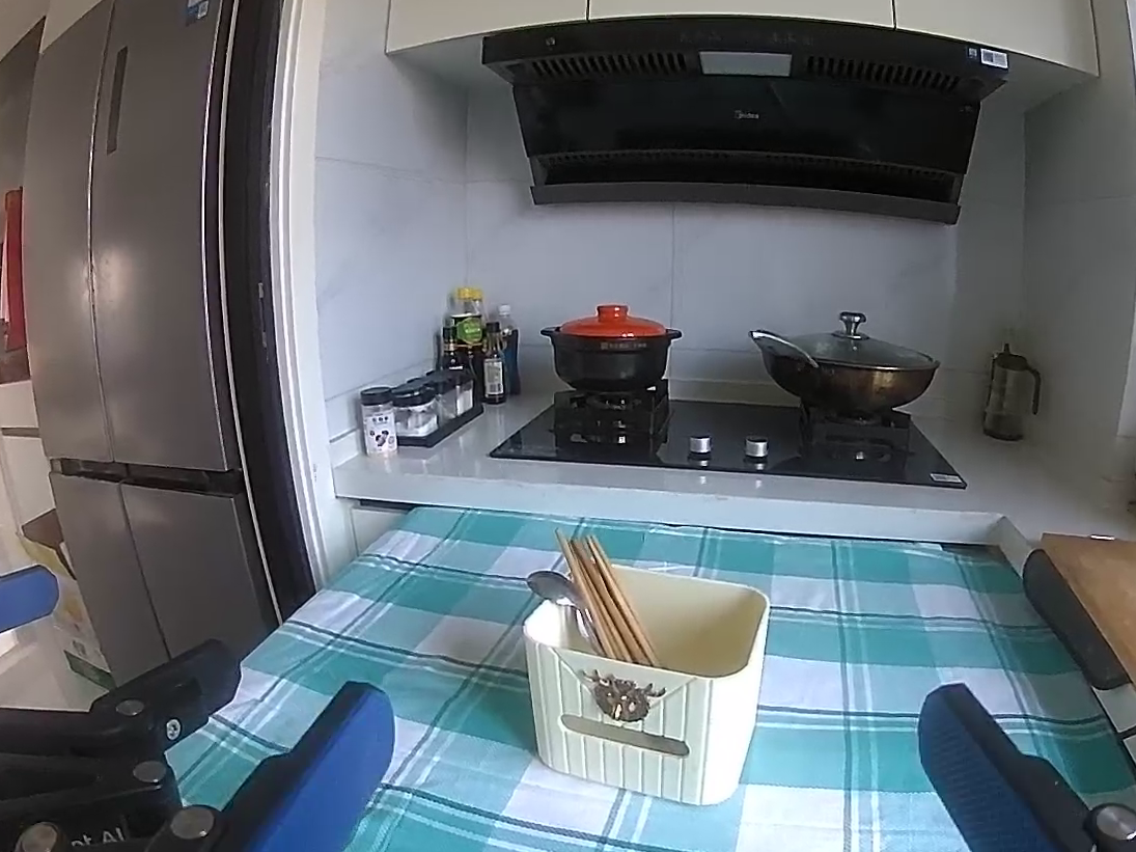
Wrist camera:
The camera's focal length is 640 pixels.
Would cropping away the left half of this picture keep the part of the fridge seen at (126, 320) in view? No
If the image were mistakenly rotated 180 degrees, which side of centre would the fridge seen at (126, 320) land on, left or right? Right
